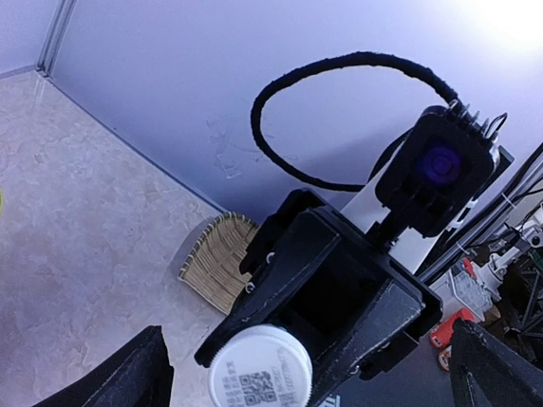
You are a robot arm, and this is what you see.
how much left or right till im lined up with the white cap seen at column 262, row 368
Use centimeters.

left 1.1 cm

